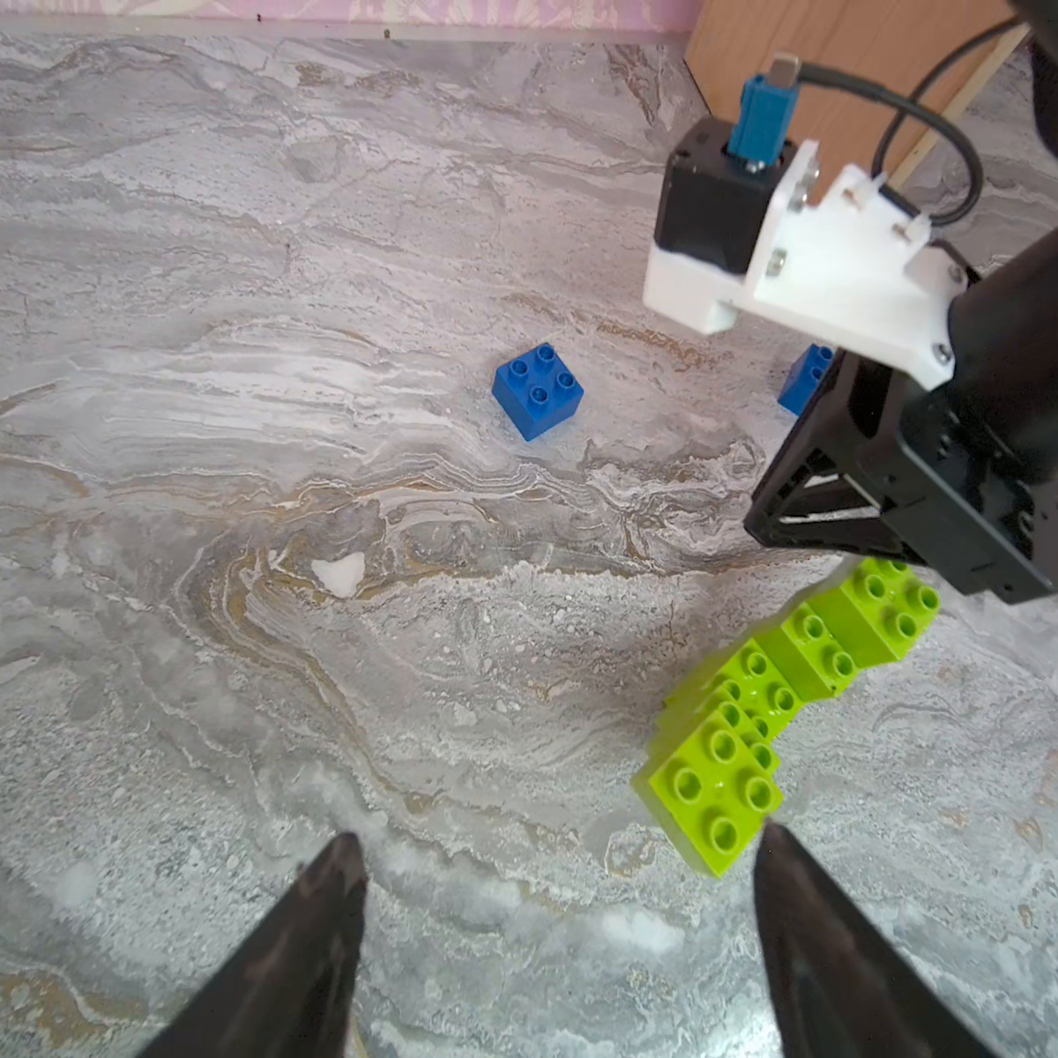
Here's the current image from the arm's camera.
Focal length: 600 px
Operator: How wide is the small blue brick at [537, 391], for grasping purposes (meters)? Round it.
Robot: 0.04 m
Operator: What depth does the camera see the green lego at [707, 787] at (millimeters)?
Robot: 176 mm
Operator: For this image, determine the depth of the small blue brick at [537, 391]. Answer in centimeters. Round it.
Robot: 28 cm
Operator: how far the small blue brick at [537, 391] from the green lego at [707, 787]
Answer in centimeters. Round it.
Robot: 18 cm
